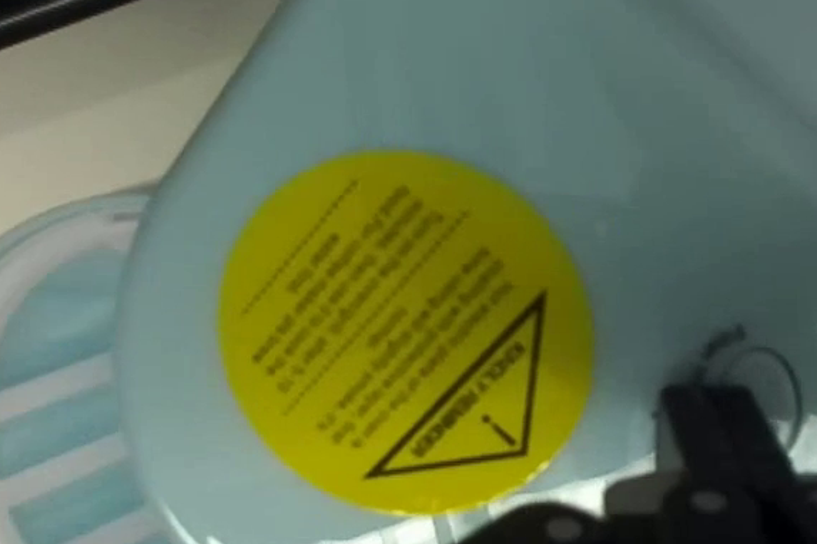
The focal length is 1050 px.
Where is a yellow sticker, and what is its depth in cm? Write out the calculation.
Location: (405, 318)
Endpoints: (220, 332), (591, 332)
Apparent size = 591 - 220 = 371 px
Physical size ≈ 6.4 cm
Depth = focal length × physical size / apparent size = 1050 × 6.4 / 371 = 18.1 cm
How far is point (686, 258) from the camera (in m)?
0.17
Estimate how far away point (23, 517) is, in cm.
22.7
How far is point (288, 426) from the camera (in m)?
0.18
